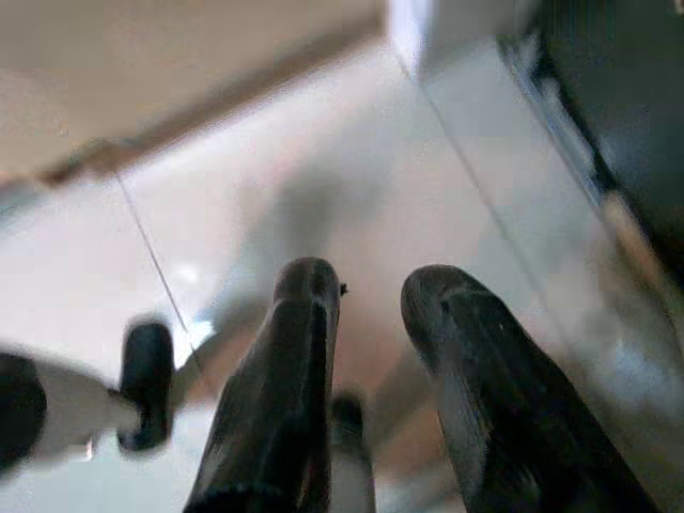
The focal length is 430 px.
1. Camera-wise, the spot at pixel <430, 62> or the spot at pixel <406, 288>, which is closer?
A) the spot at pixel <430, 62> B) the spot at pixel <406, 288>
B) the spot at pixel <406, 288>
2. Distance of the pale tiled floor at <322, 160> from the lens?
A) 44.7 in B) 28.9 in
B) 28.9 in
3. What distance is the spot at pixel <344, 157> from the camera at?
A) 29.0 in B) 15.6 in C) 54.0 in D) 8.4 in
A) 29.0 in
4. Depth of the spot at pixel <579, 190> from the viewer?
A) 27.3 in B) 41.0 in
A) 27.3 in
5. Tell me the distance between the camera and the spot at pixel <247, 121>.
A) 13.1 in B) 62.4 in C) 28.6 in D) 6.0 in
C) 28.6 in
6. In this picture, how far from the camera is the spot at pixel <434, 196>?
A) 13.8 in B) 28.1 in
B) 28.1 in
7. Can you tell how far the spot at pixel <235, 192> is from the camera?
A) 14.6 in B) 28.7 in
B) 28.7 in
